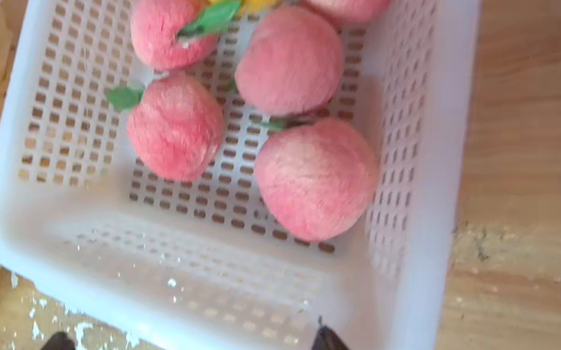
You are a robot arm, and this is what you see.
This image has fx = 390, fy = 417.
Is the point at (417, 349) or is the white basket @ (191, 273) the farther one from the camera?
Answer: The white basket @ (191, 273).
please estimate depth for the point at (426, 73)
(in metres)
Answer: 0.189m.
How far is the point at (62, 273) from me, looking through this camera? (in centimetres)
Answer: 21.1cm.
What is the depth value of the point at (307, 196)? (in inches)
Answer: 8.7in.
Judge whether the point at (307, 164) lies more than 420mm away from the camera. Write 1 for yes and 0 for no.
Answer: 0
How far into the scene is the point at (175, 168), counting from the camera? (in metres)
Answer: 0.258m.
